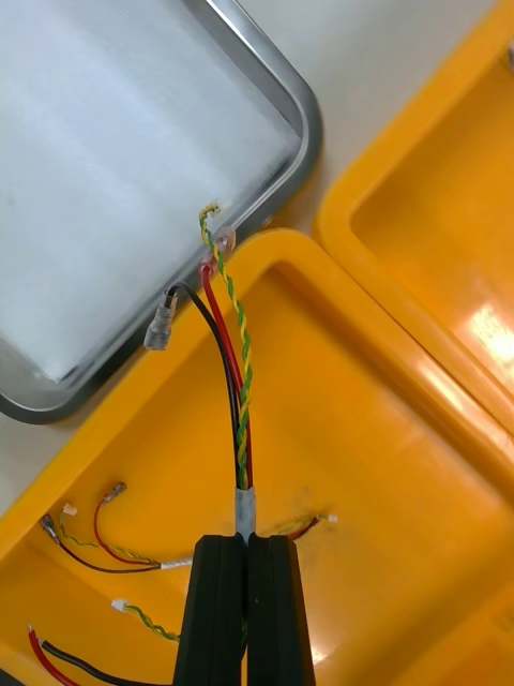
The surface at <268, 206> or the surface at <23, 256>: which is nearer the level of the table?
the surface at <23, 256>
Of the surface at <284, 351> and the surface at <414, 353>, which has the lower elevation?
the surface at <284, 351>
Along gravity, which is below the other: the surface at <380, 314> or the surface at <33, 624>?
the surface at <33, 624>
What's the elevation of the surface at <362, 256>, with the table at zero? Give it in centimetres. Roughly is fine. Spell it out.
six centimetres
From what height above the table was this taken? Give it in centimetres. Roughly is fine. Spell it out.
twenty-seven centimetres
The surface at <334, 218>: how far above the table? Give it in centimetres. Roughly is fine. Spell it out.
six centimetres
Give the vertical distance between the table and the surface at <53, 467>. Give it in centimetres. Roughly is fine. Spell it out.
six centimetres
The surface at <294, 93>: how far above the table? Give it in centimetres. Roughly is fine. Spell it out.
three centimetres
